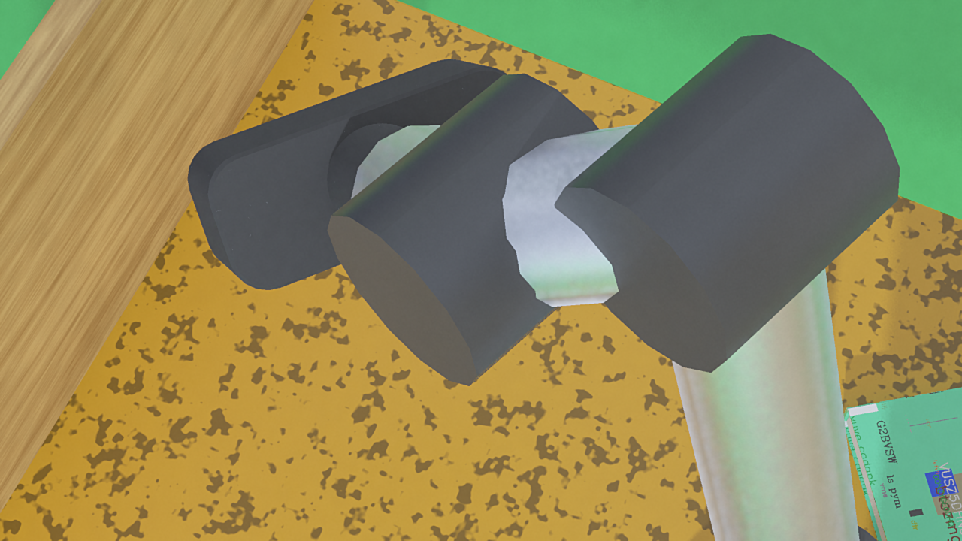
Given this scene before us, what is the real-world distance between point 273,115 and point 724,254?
616 millimetres

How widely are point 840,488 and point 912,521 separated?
33.4 centimetres

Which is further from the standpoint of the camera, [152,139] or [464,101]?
[152,139]

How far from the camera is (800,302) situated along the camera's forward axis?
21.41 inches

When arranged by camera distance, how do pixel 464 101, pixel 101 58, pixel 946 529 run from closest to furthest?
pixel 464 101
pixel 101 58
pixel 946 529

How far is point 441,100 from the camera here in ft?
2.32

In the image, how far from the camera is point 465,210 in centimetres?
54.7

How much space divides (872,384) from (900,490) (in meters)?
0.07

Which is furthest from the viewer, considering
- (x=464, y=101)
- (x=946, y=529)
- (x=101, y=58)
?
(x=946, y=529)

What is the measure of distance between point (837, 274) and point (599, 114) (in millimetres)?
173

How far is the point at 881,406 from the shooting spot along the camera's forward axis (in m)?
0.97

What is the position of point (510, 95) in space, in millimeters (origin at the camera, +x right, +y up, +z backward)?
(10, 56, -572)

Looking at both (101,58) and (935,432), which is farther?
(935,432)

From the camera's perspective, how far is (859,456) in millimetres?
973

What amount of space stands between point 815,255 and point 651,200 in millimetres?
55

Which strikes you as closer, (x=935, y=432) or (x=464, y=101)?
(x=464, y=101)

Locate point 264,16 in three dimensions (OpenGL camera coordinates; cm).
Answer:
(-12.7, 14.9, -104.5)

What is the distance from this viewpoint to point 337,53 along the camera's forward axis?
1.10 meters

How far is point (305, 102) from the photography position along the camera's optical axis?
3.546 feet

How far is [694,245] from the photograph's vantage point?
49.6 cm

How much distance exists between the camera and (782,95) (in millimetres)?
515

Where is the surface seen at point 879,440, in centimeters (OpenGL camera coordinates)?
(21.6, -9.2, -96.5)

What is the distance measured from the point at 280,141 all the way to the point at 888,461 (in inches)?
16.96
